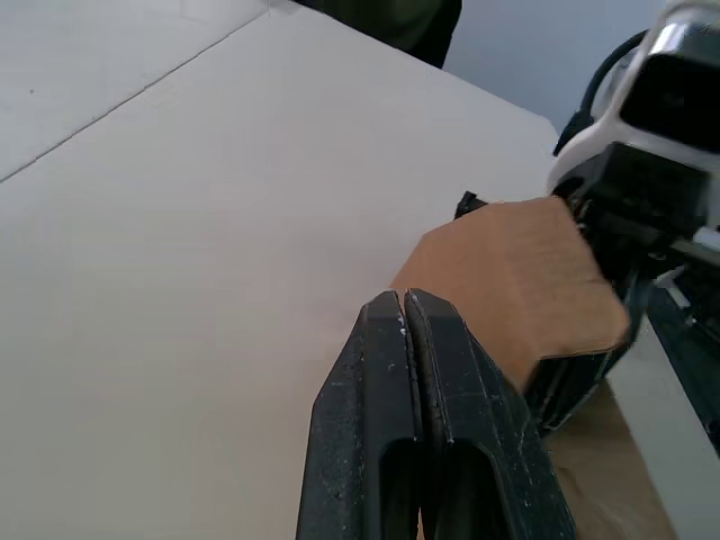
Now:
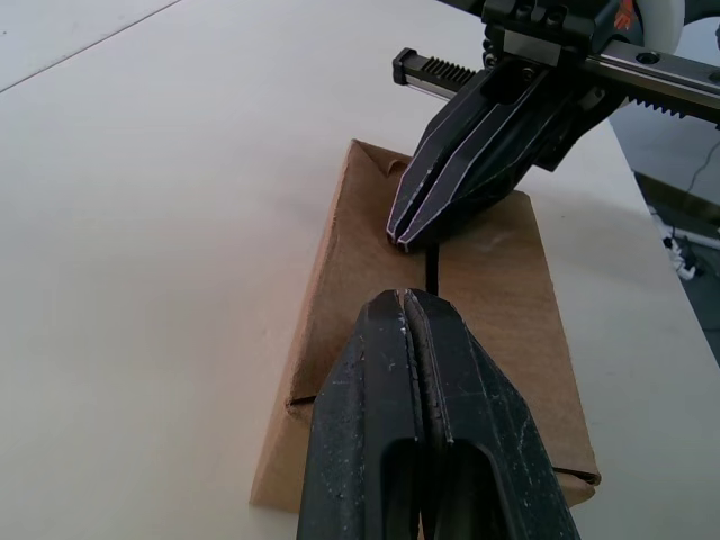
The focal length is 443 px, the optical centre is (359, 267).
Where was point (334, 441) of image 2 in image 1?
on the gripper
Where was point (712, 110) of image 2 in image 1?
out of view
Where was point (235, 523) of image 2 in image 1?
out of view
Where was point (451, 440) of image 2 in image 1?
on the gripper
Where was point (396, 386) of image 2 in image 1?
on the gripper
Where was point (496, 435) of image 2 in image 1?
on the gripper
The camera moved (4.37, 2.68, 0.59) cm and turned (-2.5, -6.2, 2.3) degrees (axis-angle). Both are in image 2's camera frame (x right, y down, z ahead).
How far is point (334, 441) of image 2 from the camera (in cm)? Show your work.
In image 1: it moves with the camera, so can't triangulate
Depth: about 5.8 cm
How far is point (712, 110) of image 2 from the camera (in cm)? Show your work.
In image 1: out of view, so can't triangulate
Depth: about 12.2 cm
